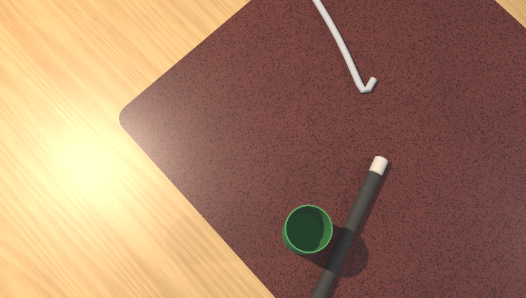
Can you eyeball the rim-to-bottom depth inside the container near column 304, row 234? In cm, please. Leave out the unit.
4.5
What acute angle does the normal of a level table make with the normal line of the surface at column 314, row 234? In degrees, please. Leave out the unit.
0
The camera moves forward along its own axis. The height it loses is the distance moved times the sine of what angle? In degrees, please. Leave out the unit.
78
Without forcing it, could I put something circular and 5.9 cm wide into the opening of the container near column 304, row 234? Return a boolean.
false
